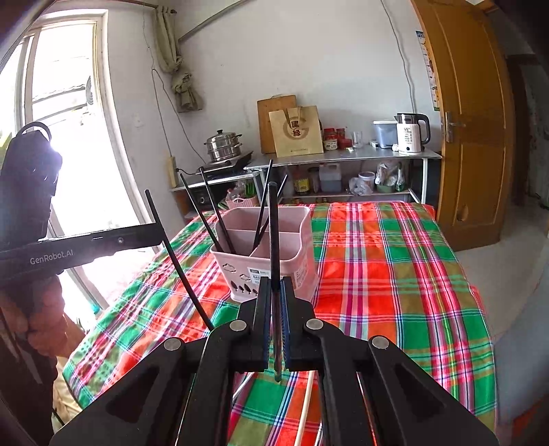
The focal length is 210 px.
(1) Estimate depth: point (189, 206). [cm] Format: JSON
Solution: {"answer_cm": 164.8}
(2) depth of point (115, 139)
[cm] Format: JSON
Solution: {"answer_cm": 103.0}
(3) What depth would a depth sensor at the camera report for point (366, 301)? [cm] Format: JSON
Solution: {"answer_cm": 29.7}
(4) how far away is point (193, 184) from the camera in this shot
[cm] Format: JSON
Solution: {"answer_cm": 139.2}
